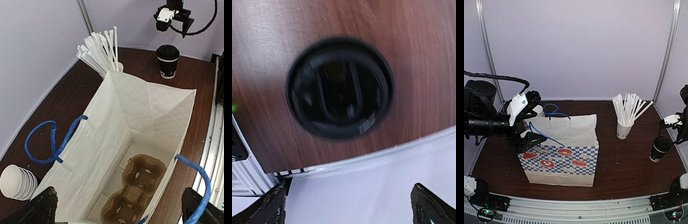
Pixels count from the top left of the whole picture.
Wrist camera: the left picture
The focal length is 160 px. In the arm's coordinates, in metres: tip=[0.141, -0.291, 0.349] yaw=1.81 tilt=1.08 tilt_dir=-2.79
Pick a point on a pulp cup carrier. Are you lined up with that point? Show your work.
Pulp cup carrier: pixel (137, 192)
Where the gripper would land if lowered vertically: (145, 213)
Offset right in the image ≈ -0.014 m
Offset up in the image ≈ 0.053 m
Image right, in the arm's axes = (cos(yaw), sin(yaw)) = (cos(1.81), sin(1.81)) = (-0.237, 0.972)
Image up, in the arm's axes = (-sin(yaw), cos(yaw)) = (-0.972, -0.237)
Move = offset right × image right + offset up × image up = -0.014 × (-0.237, 0.972) + 0.053 × (-0.972, -0.237) = (-0.048, -0.026) m
New position = tip + move = (0.141, -0.291) + (-0.048, -0.026) = (0.093, -0.317) m
Distance to move = √((-0.048)² + (-0.026)²) = 0.055 m
Lined up (within 0.02 m)? 0.055 ≥ 0.02, so no
